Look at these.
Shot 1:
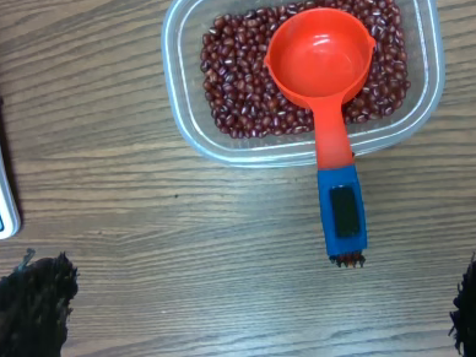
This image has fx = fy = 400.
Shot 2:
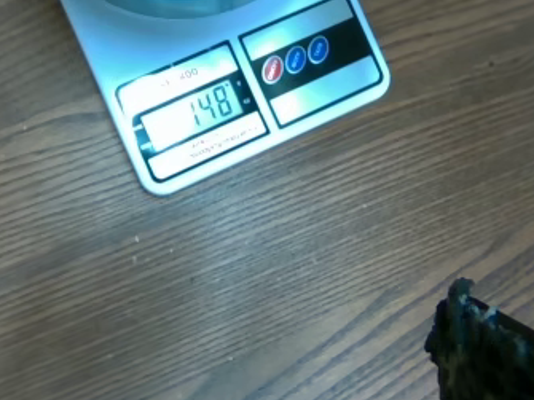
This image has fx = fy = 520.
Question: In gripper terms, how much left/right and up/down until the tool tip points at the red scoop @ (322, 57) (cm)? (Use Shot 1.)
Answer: Right: 3.3 centimetres and up: 0.7 centimetres.

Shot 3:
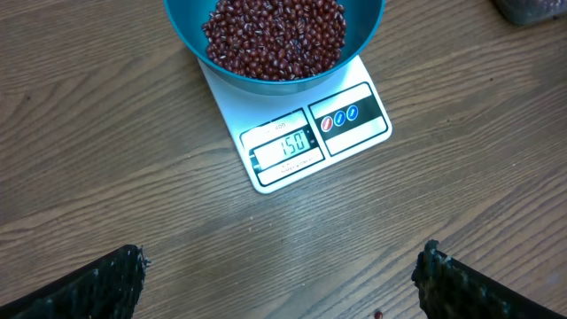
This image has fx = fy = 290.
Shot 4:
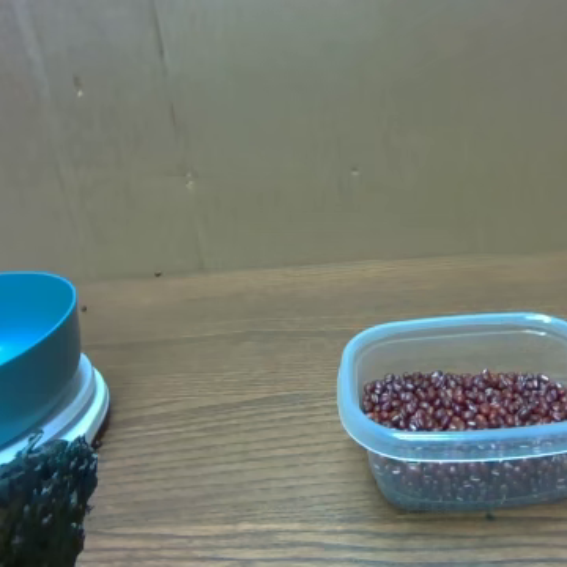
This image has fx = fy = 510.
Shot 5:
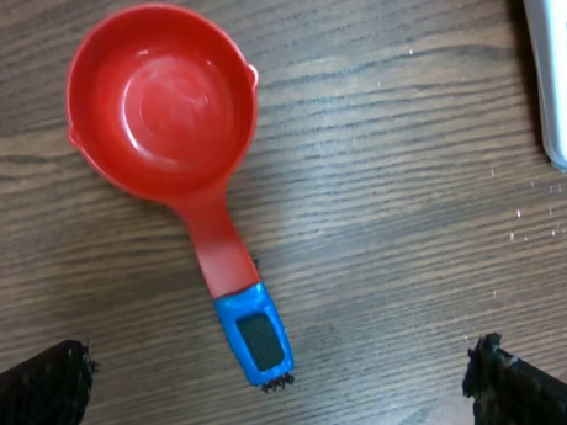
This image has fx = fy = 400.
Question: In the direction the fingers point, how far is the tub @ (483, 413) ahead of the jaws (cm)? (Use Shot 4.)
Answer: Around 17.5 centimetres.

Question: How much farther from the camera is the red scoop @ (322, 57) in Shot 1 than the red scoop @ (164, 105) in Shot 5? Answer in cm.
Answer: 10.7 centimetres.

